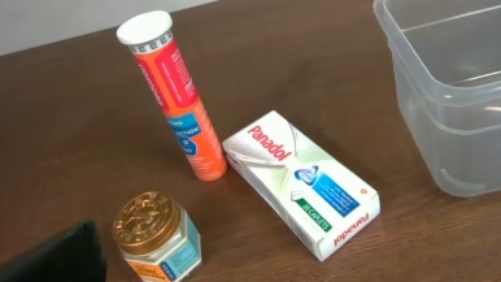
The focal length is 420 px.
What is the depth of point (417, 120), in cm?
27.9
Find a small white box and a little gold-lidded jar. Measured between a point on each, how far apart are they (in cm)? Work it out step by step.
Small white box: at (323, 200), depth ≈ 26.7 cm
Little gold-lidded jar: at (156, 233), depth ≈ 24.3 cm
Offset across the image ≈ 9.8 cm
Depth offset = 26.7 - 24.3 = 2.4 cm
Distance = √(offset across the image² + depth offset²) = √(9.8² + 2.4²) = 10.1 cm
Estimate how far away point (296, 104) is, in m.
0.39
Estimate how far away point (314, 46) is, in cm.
45.9
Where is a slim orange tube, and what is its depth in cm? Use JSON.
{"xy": [144, 33], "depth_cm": 25.5}
